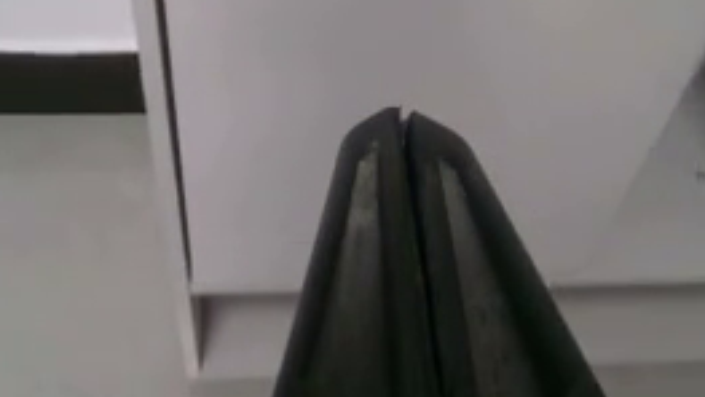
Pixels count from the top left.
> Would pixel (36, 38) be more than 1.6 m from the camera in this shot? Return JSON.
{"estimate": false}
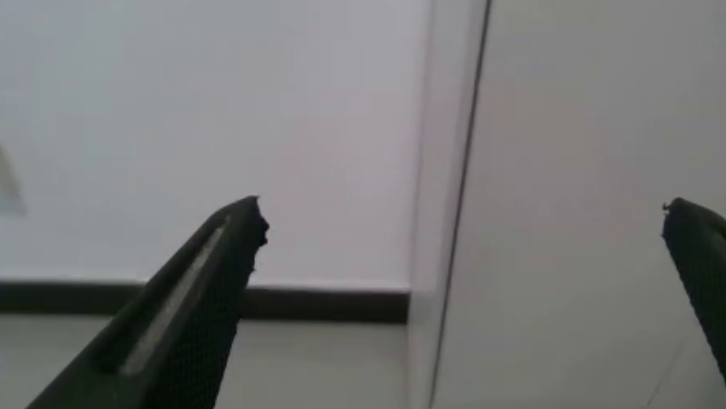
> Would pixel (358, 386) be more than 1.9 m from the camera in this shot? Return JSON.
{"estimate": false}
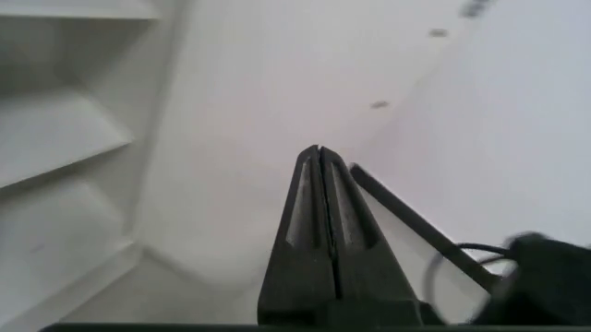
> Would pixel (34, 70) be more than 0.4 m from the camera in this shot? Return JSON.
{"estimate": false}
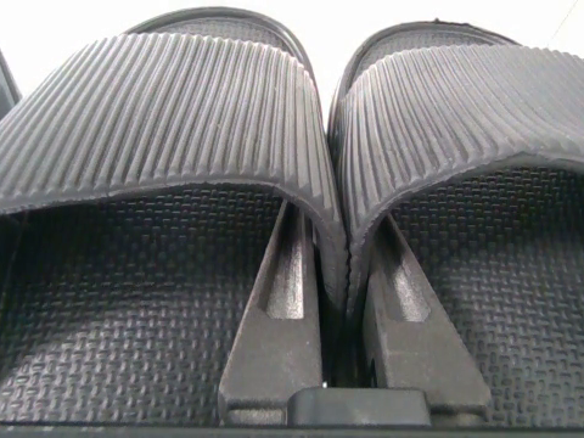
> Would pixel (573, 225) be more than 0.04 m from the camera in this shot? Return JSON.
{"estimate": true}
